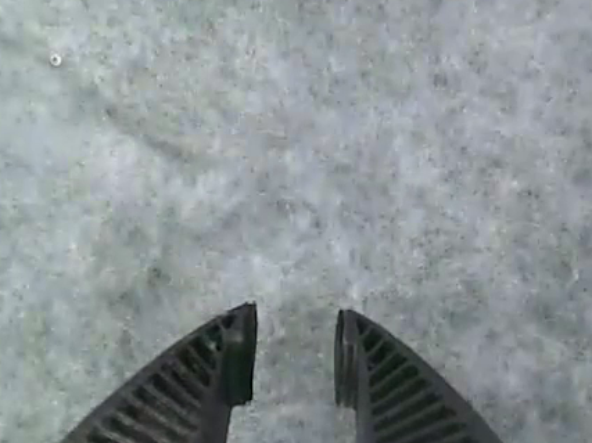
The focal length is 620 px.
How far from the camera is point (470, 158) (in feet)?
0.506

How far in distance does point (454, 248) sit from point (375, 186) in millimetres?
25

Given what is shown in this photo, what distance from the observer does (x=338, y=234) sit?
151 millimetres

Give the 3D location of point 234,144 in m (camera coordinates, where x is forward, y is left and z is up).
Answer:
(0.156, 0.015, 0.019)

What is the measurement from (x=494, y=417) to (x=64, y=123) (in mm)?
125

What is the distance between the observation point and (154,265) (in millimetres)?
151

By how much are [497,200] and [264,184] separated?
58 millimetres

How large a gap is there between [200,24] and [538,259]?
103mm

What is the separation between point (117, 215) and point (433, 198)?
0.077 m

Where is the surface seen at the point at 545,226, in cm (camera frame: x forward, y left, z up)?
(15.1, -6.1, -0.1)

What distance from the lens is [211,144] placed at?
15.6 cm

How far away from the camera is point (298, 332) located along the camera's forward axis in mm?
147

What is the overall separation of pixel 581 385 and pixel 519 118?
67 mm

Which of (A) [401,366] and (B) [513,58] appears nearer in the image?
(A) [401,366]

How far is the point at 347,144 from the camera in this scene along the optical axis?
0.155 m

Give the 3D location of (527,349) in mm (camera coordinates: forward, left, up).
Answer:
(146, -55, -30)

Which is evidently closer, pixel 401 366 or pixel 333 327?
pixel 401 366

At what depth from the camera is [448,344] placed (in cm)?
14.6

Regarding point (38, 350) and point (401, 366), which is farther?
point (38, 350)

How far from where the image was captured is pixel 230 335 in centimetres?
11.6

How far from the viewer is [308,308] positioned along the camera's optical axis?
0.485ft
